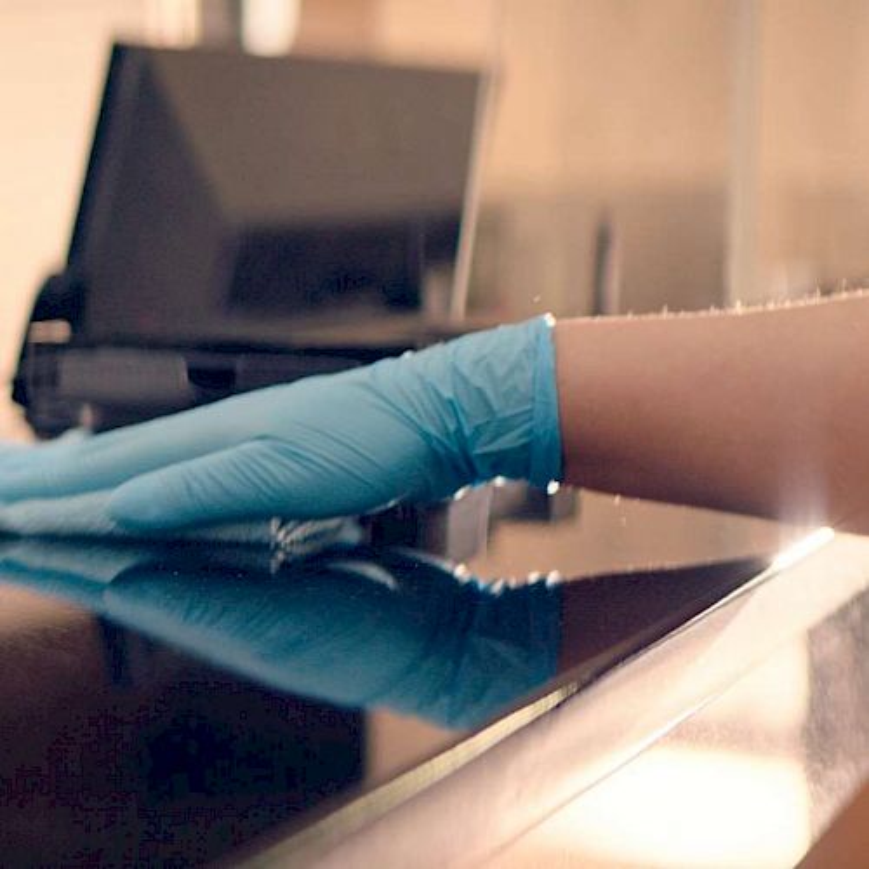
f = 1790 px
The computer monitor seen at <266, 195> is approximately 0.33 m in width.
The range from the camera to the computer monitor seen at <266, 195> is 1.44 m.
